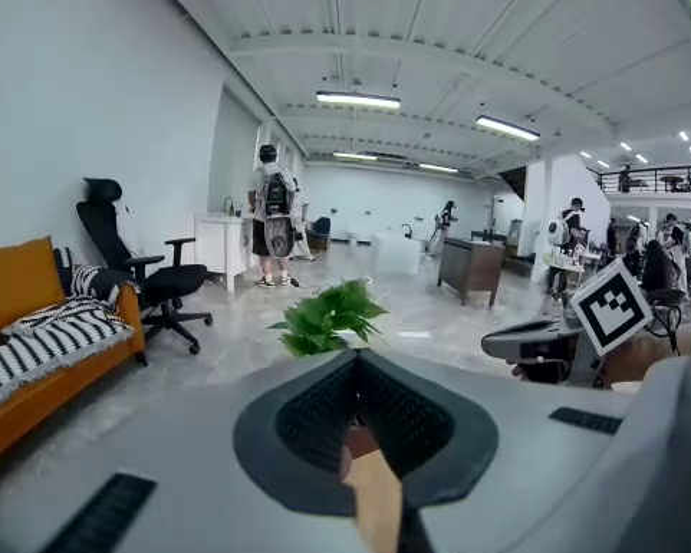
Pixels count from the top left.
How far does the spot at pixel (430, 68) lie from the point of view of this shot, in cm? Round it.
about 182 centimeters
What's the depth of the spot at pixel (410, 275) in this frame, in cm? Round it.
about 369 centimeters
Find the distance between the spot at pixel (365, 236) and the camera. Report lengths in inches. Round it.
about 204 inches
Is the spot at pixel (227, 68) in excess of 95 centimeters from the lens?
yes
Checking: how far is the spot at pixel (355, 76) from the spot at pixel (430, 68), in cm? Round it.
about 99 centimeters
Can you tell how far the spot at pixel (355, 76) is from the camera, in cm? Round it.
about 215 centimeters
